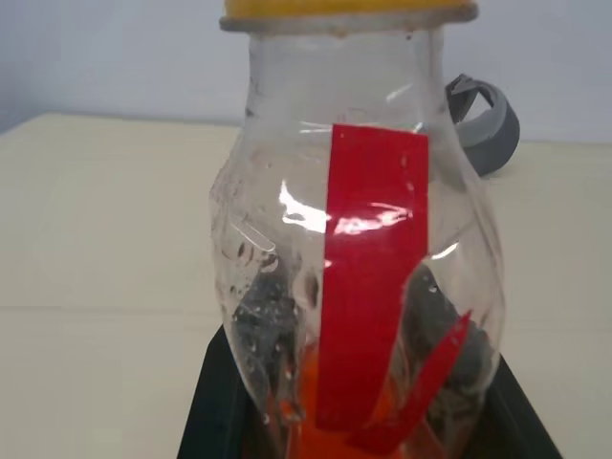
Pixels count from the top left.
From the camera's viewpoint, the closer of the spot at pixel <20, 311> and the spot at pixel <220, 373> is the spot at pixel <220, 373>.
The estimated depth of the spot at pixel <498, 98> from the camera is 39 cm.
Measured from the camera, the spot at pixel <240, 374> is 6 cm away.
The estimated distance from the spot at pixel <220, 373> to the spot at pixel <20, 311> is 23 cm.
